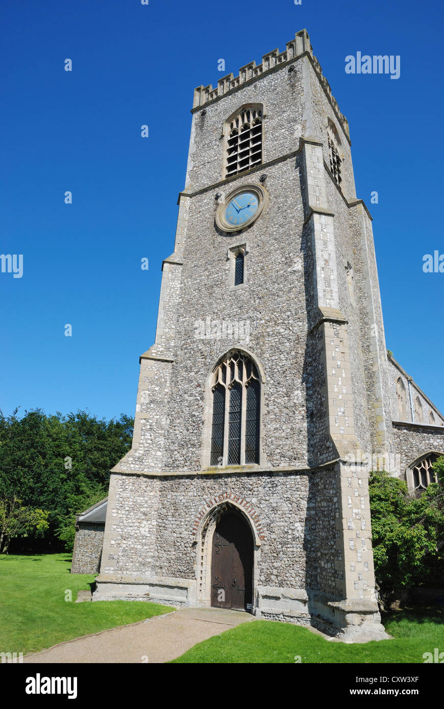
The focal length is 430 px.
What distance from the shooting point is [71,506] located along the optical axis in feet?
108

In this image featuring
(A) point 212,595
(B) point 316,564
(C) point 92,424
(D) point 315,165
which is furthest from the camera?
(C) point 92,424

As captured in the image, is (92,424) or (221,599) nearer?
(221,599)

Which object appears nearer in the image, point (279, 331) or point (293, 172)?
point (279, 331)

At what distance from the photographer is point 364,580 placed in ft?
32.7

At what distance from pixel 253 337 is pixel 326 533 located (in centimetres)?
699

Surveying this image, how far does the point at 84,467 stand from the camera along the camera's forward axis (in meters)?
38.6

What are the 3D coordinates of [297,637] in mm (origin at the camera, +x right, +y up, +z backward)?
(1688, -6313, -9492)

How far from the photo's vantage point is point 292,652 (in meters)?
8.38

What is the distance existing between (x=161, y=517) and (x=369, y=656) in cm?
837

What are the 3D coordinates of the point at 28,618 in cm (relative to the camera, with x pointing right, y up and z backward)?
(-477, -651, -1051)

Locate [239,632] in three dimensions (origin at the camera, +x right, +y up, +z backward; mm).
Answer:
(395, -6417, -9844)

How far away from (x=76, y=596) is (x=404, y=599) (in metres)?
10.4

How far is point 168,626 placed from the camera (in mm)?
10703

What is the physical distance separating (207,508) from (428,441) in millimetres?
8847

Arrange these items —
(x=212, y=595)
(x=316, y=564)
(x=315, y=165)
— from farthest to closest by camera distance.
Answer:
(x=315, y=165)
(x=212, y=595)
(x=316, y=564)

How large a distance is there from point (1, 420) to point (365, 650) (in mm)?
34968

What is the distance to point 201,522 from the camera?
1377 centimetres

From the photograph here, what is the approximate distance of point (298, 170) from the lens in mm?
17422

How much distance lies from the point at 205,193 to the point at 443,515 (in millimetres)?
16638

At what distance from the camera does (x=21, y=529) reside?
93.4ft

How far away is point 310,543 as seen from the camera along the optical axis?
11.6 meters

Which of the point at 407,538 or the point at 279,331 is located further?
the point at 279,331
